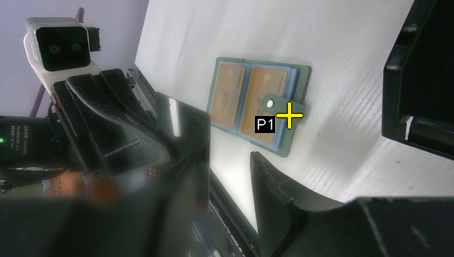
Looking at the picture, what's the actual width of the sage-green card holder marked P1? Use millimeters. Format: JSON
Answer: {"value_mm": 101}
